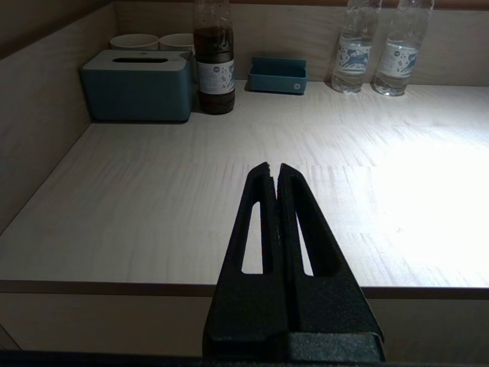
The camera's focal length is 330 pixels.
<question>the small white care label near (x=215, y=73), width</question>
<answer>roughly 5.7 cm</answer>
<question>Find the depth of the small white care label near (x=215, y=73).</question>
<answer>roughly 54.2 cm</answer>
